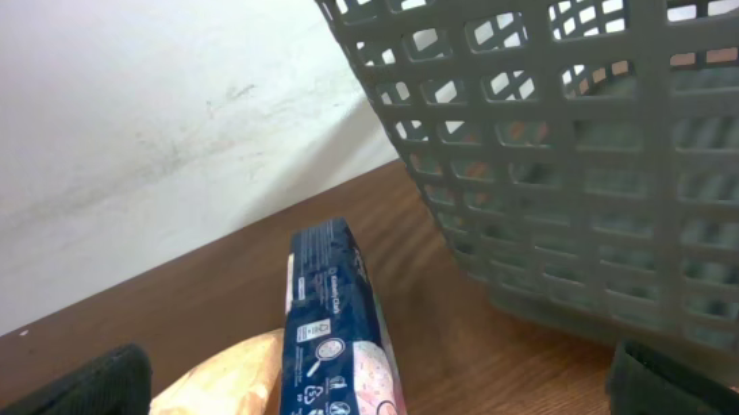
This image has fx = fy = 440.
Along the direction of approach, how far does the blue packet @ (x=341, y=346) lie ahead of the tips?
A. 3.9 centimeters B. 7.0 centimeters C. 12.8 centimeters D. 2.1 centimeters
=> C
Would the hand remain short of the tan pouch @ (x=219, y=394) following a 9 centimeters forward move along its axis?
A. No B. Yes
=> B
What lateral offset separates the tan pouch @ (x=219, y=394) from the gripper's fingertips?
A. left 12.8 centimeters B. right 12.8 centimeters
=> A
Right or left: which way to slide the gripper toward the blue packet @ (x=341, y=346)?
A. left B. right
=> A
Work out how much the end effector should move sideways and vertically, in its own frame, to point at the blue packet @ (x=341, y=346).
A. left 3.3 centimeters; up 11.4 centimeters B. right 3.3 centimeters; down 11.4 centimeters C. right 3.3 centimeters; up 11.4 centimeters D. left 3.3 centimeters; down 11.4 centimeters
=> D
